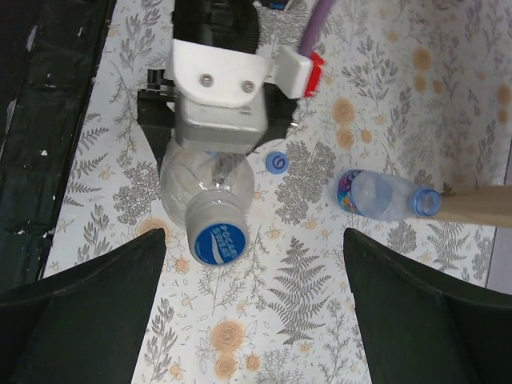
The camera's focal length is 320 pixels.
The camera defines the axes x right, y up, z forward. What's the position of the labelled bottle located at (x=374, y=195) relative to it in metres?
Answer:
(0.142, 0.000, 0.379)
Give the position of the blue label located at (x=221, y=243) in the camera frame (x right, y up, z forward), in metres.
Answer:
(-0.016, -0.022, 0.147)
